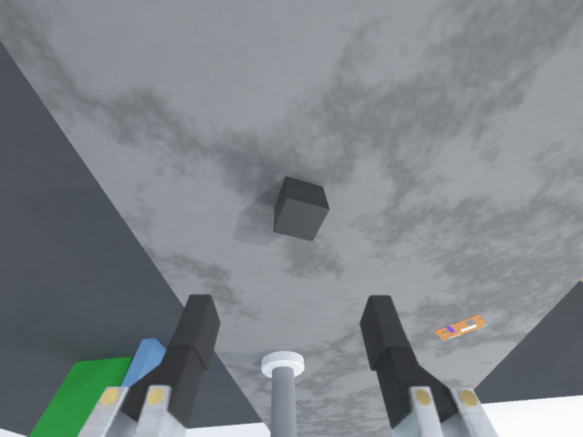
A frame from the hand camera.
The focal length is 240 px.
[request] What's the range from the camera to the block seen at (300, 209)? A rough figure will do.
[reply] 22 cm
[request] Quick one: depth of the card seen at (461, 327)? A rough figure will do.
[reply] 46 cm
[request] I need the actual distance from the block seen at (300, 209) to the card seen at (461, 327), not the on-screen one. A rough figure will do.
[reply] 45 cm
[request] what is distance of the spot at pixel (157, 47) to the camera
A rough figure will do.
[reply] 18 cm
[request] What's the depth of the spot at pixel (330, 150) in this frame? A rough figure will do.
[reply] 24 cm
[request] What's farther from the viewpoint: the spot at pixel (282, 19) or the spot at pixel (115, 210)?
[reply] the spot at pixel (115, 210)
